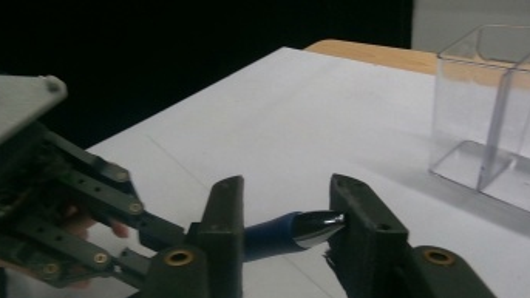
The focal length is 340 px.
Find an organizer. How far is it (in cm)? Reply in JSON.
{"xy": [509, 110], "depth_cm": 20.1}
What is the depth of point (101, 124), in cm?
108.1
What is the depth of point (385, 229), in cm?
7.5
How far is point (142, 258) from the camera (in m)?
0.172
